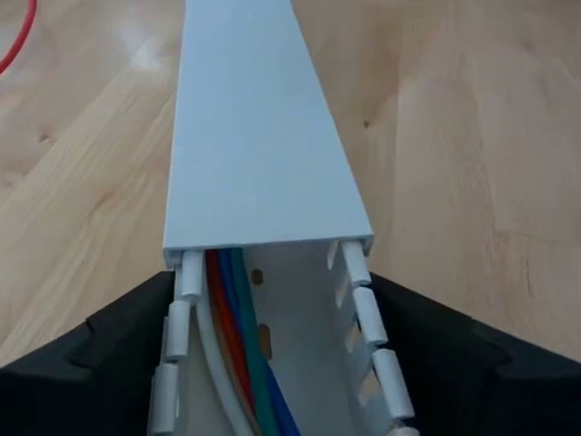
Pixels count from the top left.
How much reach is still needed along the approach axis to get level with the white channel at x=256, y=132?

The approach depth from the fingertips to the white channel at x=256, y=132 is about 1.3 in.

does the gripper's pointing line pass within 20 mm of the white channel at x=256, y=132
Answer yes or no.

No.

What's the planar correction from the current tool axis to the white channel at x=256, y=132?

The in-plane displacement from the gripper axis to the white channel at x=256, y=132 amounts to 0.1 in to the left and 1.5 in up.

